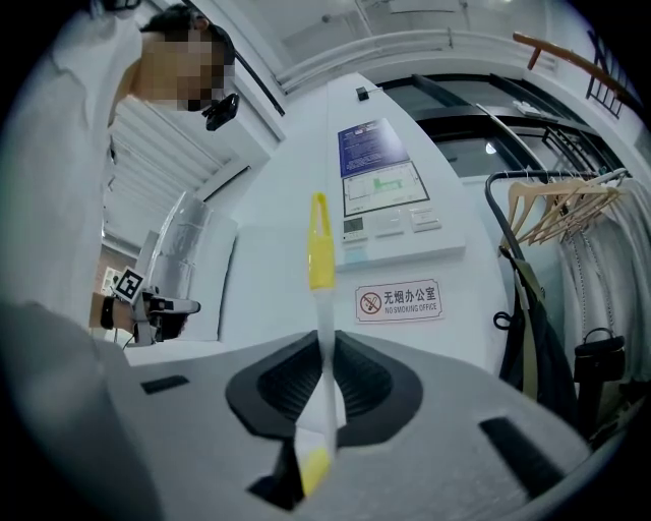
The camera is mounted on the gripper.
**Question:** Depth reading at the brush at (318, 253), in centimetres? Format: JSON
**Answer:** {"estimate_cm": 10.3}

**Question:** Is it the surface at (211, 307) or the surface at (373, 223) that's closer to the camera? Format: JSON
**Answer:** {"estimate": "surface at (373, 223)"}

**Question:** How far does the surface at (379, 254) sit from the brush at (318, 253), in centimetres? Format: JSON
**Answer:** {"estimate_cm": 37.6}

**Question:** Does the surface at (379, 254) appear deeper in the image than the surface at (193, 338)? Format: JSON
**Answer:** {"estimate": false}

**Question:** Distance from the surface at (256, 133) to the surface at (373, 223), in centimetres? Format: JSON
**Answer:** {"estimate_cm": 126.7}

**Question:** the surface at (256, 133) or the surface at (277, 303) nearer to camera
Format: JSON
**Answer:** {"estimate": "surface at (277, 303)"}

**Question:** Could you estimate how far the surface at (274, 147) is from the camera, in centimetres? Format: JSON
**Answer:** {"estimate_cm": 120.3}

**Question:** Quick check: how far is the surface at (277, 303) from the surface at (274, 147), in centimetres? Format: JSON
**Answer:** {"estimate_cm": 138.7}

